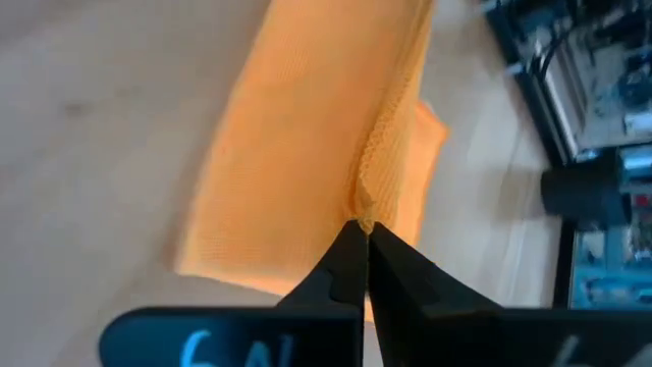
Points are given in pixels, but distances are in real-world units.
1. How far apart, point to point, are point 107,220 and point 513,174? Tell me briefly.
About 515 millimetres, straight-line.
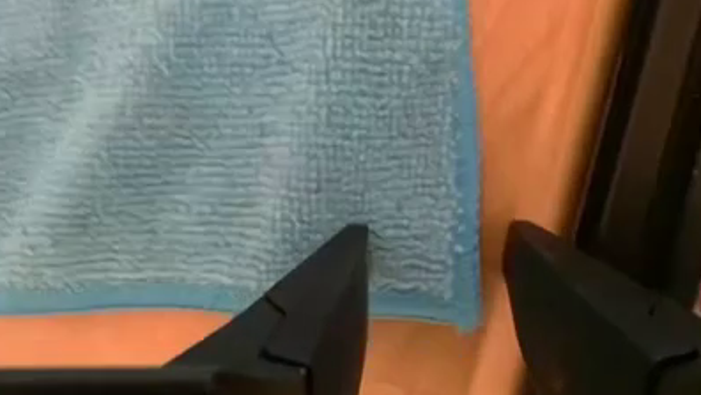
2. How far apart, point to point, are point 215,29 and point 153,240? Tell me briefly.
About 46 millimetres, straight-line.
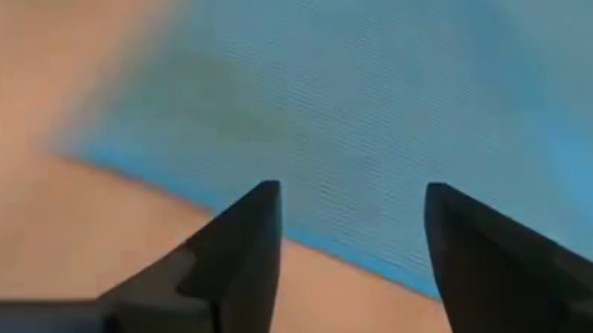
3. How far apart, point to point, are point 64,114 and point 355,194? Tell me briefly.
About 104 millimetres, straight-line.
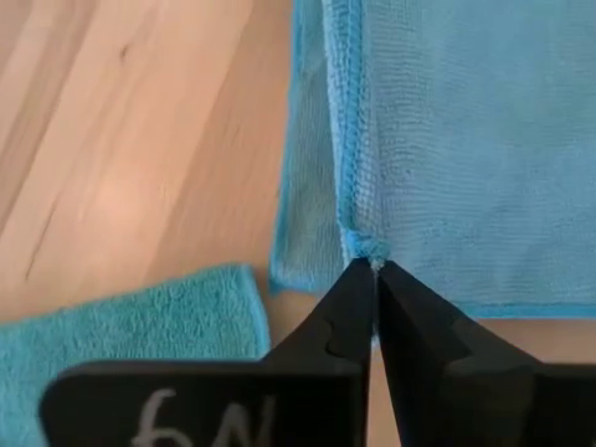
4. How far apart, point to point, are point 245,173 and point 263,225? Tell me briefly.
About 26 millimetres, straight-line.
